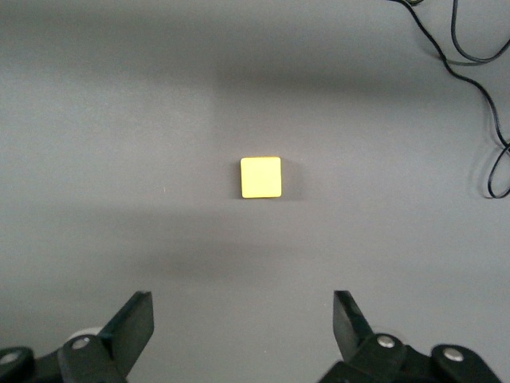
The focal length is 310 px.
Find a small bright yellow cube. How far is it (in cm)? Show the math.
Location: (260, 171)
Endpoints: (260, 157), (262, 197)
Apparent span = √((262 - 260)² + (197 - 157)²) = 40 px
Actual span ≈ 5.0 cm
Depth = focal length × actual span / apparent span = 310 × 5.0 / 40 = 38.8 cm
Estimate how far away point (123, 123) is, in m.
0.436
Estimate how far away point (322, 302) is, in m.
0.458
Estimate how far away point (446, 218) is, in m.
0.433
